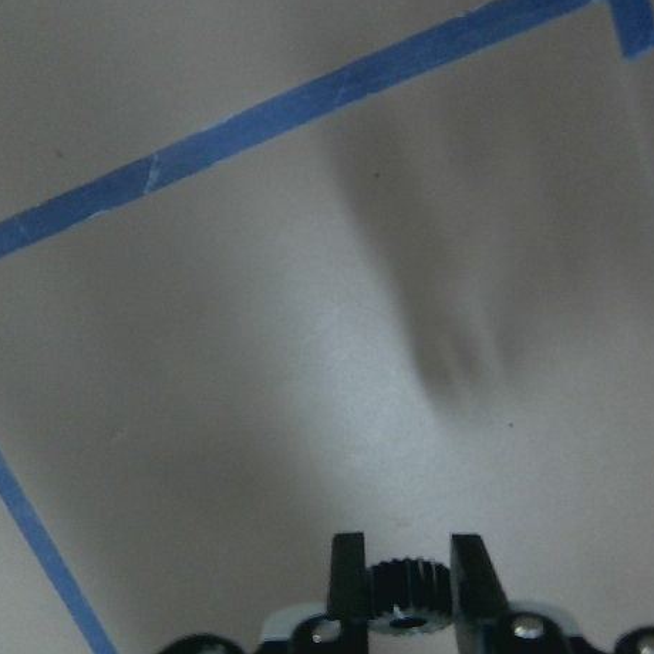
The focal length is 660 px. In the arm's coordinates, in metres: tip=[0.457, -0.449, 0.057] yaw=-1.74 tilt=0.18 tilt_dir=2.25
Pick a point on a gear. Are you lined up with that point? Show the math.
Gear: pixel (410, 589)
Spot straight below the gripper: (407, 574)
Error right in the picture ~ 0.001 m
Error up in the picture ~ 0.007 m, ignoring height (the point only appears below the landing spot because of the viewpoint)
Picture right, in the arm's axes = (cos(yaw), sin(yaw)) = (cos(-1.74), sin(-1.74)) = (-0.168, -0.986)
Picture up, in the arm's axes = (-sin(yaw), cos(yaw)) = (0.986, -0.168)
Move = error right * picture right + error up * picture up = 0.001 * (-0.168, -0.986) + 0.007 * (0.986, -0.168) = (0.007, -0.002) m
Target = tip + move = (0.457, -0.449) + (0.007, -0.002) = (0.464, -0.451) m
Distance to move = sqrt(0.007**2 + (-0.002)**2) = 0.007 m
Lined up (within 0.02 m)? 0.007 < 0.02, so yes
